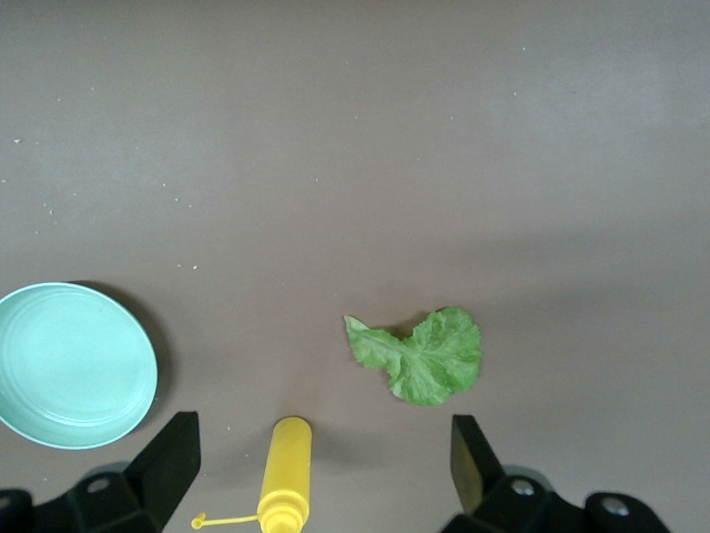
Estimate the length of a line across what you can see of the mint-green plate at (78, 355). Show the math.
Physical size ≈ 19.4 cm
Edge pixels: (78, 285), (78, 448)
Size in pixels = 448 - 285 = 163 px
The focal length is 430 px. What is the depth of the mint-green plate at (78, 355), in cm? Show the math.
Distance from the camera = focal length * physical size / size in pixels = 430 * 19.4 / 163 = 51.2 cm
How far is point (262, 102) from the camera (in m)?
0.453
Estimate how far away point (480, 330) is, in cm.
51.1
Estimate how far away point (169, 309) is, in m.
0.494
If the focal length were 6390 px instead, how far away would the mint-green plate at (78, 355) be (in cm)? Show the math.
Distance from the camera = focal length * physical size / size in pixels = 6390 * 19.4 / 163 = 760.5 cm
